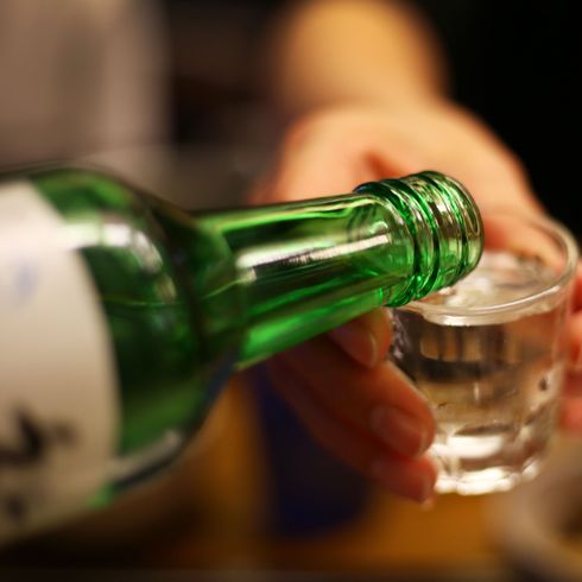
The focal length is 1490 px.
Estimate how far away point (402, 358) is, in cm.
39.5
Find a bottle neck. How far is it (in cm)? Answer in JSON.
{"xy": [346, 255], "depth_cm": 35.6}
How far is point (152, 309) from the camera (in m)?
0.334
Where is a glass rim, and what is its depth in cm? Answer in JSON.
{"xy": [527, 299], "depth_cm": 37.8}
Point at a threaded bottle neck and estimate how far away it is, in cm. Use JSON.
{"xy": [434, 228], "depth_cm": 36.0}
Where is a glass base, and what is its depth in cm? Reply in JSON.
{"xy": [486, 479], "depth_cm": 40.6}
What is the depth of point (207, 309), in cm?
34.3
